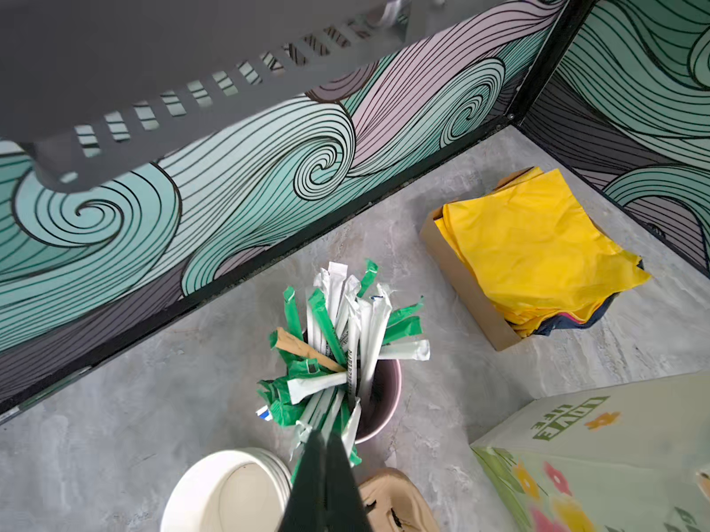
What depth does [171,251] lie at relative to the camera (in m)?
0.382

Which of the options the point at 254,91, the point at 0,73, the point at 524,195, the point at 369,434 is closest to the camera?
the point at 0,73

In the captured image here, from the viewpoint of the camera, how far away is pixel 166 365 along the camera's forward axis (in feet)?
1.278

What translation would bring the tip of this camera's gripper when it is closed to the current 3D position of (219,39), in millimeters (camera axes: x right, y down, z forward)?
(-41, -135, 20)

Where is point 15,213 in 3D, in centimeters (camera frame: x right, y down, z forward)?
(-30.9, -4.6, 23.8)

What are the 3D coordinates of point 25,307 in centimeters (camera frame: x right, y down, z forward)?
(-37.9, 4.4, 29.8)

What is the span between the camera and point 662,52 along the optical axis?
511mm

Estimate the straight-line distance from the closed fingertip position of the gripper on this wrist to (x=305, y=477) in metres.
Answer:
0.023

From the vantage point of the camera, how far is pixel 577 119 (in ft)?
2.069

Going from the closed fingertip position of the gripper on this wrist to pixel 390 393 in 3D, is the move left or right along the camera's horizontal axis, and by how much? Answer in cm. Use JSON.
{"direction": "right", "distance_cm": 4.3}

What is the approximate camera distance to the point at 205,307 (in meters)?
0.430

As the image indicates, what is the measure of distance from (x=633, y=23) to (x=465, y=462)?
65.3 cm

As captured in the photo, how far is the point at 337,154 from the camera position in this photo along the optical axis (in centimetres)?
46.3

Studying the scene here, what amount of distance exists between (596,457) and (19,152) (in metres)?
0.474

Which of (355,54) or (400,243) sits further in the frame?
(400,243)

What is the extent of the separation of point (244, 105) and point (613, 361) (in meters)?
0.550

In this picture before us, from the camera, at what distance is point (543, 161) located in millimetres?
615

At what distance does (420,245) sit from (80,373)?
0.544 m

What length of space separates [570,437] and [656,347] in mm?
326

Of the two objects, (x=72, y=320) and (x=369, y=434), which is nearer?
(x=369, y=434)

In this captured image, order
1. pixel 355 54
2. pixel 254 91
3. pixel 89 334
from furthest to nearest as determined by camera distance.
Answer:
1. pixel 89 334
2. pixel 355 54
3. pixel 254 91

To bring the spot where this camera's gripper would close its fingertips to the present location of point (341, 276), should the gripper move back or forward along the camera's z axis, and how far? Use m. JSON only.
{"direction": "forward", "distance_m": 0.146}

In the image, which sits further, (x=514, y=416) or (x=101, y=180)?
(x=514, y=416)

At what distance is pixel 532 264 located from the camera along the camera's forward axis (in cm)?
46.3

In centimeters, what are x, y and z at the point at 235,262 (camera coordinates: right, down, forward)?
(-20.1, -0.6, 47.8)

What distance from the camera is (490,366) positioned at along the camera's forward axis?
0.435 metres

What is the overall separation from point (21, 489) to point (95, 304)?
221 mm
